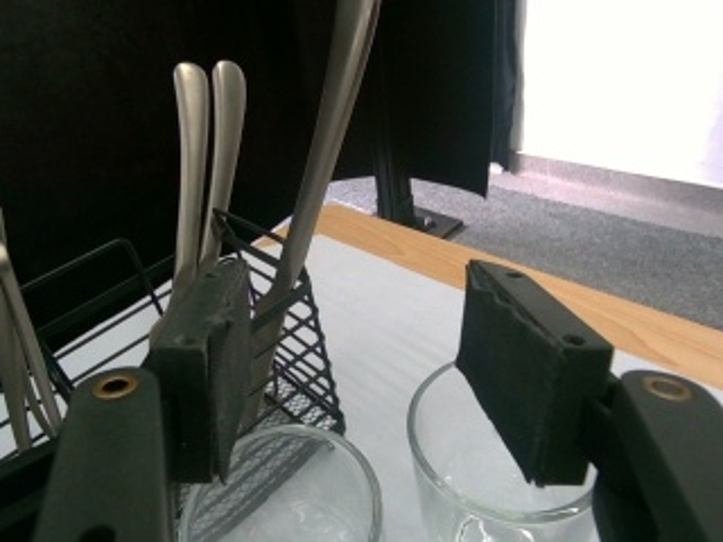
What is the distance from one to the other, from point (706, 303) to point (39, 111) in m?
1.51

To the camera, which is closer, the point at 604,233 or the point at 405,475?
the point at 405,475

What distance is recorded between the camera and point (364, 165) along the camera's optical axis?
1.55m

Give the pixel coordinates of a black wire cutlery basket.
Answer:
(283,339)

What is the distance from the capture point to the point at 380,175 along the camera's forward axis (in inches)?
59.57

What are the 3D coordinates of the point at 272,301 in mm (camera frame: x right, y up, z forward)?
(-39, -13, 208)

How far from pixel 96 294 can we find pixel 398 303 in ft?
3.13

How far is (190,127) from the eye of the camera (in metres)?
0.24

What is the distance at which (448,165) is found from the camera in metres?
1.43

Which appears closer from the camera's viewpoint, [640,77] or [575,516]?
[575,516]

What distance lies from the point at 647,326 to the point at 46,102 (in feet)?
3.40

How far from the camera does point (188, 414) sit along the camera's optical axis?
0.07m

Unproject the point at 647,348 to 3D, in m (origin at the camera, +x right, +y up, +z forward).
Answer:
(0.190, -0.052, 0.347)

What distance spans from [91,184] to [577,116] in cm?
148.5

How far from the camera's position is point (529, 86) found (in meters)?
1.73

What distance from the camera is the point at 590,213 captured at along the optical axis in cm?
160.4

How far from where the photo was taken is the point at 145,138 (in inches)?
41.36

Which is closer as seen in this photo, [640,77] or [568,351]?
[568,351]
